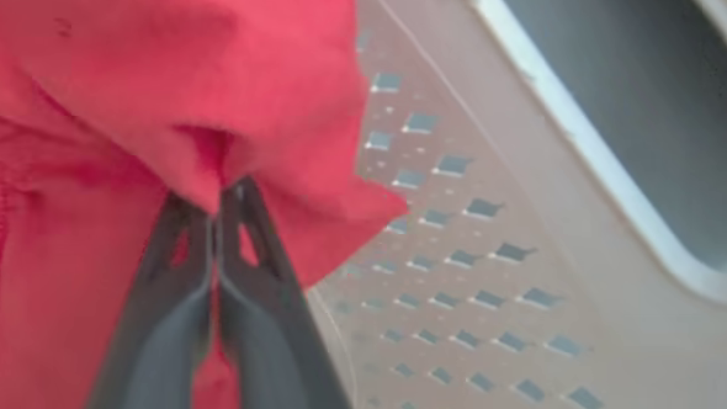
Checking: how far is the spot at x=487, y=295 from my camera right now in cm?
=> 15.4
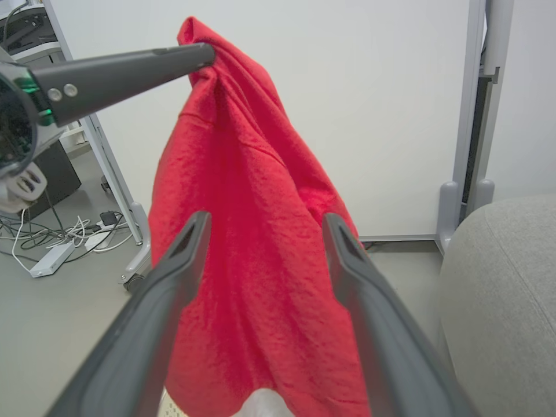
Checking: how far is the spot at x=413, y=112 from my camera right now in cm?
=> 65.0
